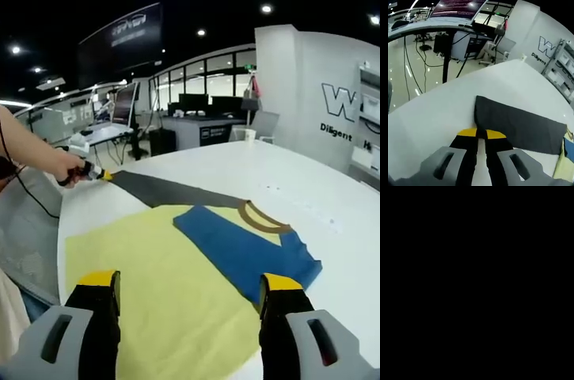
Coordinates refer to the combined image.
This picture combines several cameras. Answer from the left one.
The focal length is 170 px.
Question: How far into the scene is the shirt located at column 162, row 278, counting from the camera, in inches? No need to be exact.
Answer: 9 in

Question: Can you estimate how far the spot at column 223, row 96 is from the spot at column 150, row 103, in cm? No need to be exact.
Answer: 367 cm

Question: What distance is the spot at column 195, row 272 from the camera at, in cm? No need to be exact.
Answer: 25 cm

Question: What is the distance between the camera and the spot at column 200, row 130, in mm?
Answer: 2245 mm

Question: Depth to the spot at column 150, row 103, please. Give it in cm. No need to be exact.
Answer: 588 cm

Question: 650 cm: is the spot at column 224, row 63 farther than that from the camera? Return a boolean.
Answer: False

